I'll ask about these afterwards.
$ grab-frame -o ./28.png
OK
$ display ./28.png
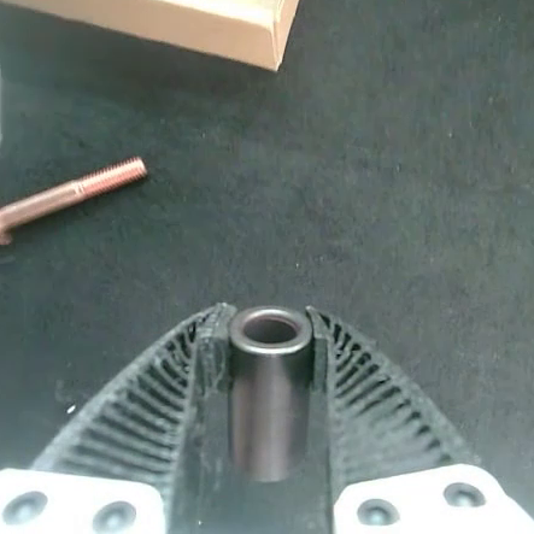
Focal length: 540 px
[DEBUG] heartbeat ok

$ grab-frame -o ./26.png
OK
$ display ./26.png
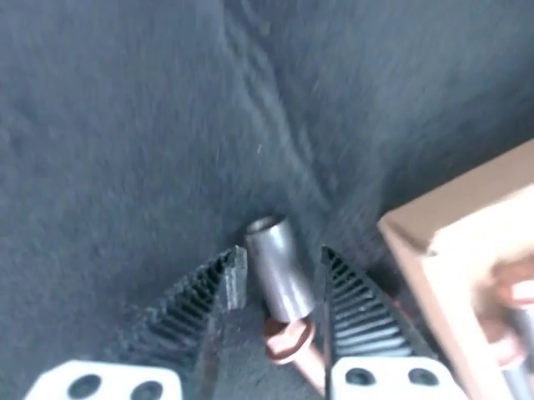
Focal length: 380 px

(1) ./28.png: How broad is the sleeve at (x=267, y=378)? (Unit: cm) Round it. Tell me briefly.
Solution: Approximately 2 cm.
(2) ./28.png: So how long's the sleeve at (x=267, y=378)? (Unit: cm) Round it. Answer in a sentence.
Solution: I'd guess 4 cm.
